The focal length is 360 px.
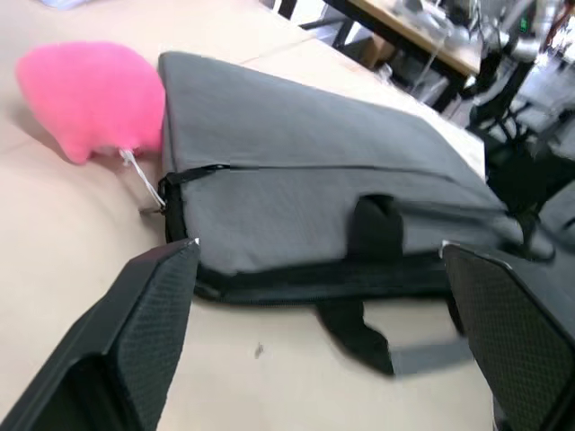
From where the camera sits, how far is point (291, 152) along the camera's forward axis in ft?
0.940

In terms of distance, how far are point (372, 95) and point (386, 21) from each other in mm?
702

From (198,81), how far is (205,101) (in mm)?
34

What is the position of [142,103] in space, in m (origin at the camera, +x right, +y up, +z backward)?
(-0.106, 0.083, -0.257)

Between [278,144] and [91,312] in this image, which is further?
[278,144]

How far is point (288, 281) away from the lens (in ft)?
0.728

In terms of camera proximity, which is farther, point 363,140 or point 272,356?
point 363,140

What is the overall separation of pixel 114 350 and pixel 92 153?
0.239 m

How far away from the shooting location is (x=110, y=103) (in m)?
0.243

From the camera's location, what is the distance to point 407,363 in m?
0.231

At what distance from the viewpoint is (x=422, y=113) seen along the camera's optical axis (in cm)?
59.1

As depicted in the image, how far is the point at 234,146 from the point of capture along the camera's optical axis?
272 millimetres

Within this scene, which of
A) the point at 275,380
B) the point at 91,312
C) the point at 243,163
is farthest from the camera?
the point at 243,163

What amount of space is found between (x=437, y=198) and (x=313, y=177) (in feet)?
0.381

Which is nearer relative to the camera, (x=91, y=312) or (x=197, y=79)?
(x=91, y=312)

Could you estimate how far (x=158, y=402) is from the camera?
0.071 metres

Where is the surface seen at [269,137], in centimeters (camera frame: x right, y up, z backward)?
(-1.4, 6.5, -29.1)

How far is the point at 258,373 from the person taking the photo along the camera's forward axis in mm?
193

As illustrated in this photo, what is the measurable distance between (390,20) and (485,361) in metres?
1.235

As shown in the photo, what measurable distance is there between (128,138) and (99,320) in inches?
8.66

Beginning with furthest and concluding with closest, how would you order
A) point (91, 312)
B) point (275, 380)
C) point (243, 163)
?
point (243, 163)
point (275, 380)
point (91, 312)

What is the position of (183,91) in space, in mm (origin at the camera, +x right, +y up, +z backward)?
(-89, 108, -303)

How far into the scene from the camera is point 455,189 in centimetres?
33.2
